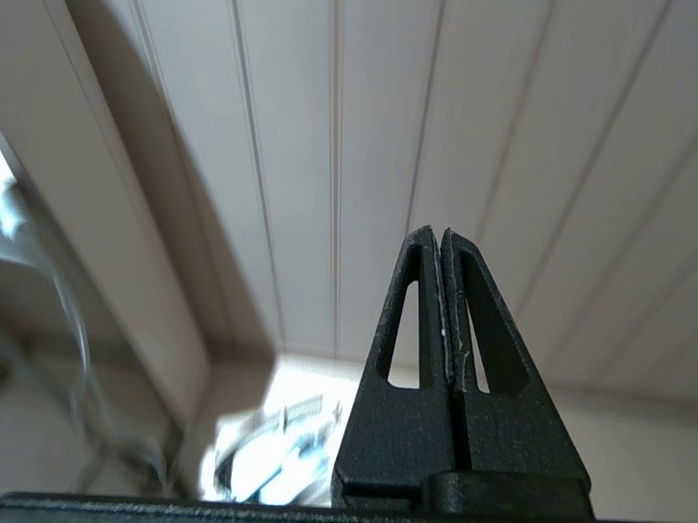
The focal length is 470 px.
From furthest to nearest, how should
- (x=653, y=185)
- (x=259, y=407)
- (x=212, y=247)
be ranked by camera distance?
(x=259, y=407) → (x=212, y=247) → (x=653, y=185)

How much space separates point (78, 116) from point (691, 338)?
1113 millimetres

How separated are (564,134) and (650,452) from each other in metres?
0.837

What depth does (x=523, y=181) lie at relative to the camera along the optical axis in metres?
0.689

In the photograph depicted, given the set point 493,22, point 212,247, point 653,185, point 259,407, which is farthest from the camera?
point 259,407

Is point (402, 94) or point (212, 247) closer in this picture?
point (402, 94)

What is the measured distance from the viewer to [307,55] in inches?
24.03

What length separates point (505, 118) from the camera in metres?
0.618

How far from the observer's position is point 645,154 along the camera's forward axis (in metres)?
0.615

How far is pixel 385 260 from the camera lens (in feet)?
2.870

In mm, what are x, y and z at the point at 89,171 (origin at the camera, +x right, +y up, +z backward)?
(-337, 118, -651)

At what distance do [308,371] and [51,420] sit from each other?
22.00 inches

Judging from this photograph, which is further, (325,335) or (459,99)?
(325,335)

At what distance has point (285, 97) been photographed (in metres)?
0.663

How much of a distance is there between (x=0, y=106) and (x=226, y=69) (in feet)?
0.833

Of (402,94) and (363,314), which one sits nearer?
(402,94)

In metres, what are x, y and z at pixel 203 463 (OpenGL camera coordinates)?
(-0.307, -0.433, -1.040)

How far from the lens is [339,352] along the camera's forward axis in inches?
45.47

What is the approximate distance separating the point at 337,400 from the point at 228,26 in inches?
32.53

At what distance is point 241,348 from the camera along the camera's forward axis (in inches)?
47.88

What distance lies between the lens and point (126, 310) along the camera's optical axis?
774 mm

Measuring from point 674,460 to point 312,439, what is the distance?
0.829 meters

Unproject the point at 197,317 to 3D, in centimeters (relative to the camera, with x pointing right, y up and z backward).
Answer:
(-34.9, -13.0, -113.8)
